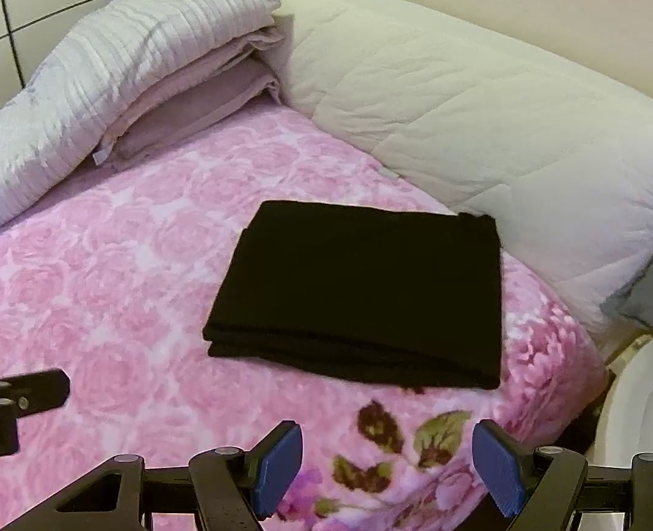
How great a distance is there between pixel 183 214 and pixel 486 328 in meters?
0.518

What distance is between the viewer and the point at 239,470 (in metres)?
0.088

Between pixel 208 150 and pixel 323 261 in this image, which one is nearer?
pixel 323 261

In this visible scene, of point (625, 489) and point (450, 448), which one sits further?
point (450, 448)

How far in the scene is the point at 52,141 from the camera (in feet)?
2.555

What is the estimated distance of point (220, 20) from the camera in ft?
2.729

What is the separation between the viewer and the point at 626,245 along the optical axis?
509 millimetres

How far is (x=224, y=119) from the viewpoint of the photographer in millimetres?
997

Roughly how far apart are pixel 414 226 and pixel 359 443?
318mm

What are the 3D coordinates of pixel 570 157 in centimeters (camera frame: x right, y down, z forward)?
(32.3, -15.5, 54.4)

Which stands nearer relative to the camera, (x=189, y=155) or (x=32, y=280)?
(x=32, y=280)

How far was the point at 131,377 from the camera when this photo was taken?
1.699 ft

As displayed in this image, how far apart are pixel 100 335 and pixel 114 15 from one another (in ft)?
2.848

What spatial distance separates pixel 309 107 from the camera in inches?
37.54

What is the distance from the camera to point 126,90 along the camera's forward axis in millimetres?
798

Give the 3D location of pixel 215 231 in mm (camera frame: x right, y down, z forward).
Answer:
(-175, -55, 706)

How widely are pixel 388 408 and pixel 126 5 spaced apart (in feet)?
3.728

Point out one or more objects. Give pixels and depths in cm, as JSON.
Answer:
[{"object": "pale striped quilt", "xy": [78, 98], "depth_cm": 77.8}, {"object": "mauve sheets", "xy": [206, 91], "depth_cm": 94.9}]
